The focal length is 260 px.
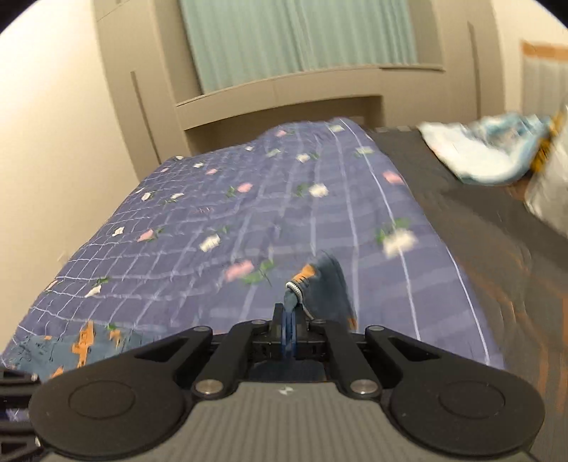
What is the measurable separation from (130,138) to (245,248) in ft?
6.258

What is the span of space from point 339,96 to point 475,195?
1.257 metres

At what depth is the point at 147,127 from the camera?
1.635 meters

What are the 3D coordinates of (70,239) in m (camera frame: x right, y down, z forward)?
(-1.348, -0.048, 1.224)

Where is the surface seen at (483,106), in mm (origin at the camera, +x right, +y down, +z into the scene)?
(1413, -1014, 1297)

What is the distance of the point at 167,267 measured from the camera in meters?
0.480

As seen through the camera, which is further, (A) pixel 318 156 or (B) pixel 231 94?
(B) pixel 231 94

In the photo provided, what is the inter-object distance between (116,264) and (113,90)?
1.813 metres

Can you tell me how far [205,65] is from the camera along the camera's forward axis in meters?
1.741

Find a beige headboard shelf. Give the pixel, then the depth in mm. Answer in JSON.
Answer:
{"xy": [284, 103], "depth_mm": 1524}

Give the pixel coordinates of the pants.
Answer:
(321,281)

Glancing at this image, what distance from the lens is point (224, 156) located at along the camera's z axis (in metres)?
1.122

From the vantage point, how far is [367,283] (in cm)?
33.0

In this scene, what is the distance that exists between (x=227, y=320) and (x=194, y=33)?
2.352 meters

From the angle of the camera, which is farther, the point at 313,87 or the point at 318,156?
the point at 313,87

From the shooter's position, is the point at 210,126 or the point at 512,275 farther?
the point at 210,126

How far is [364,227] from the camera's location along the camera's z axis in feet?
1.397

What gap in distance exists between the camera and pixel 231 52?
1.677 meters

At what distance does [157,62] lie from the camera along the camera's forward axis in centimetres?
133.7
